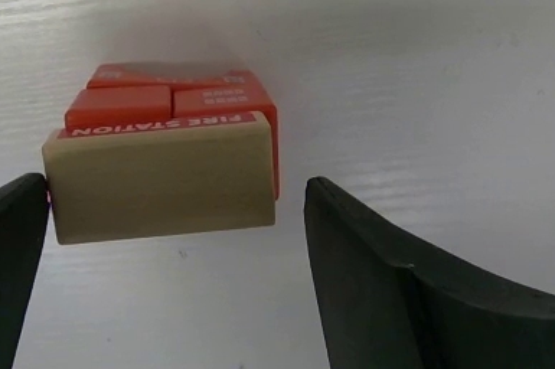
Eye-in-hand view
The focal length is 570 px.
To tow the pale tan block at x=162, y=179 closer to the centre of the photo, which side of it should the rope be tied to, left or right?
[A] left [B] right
B
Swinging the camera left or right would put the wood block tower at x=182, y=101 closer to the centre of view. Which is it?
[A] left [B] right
A
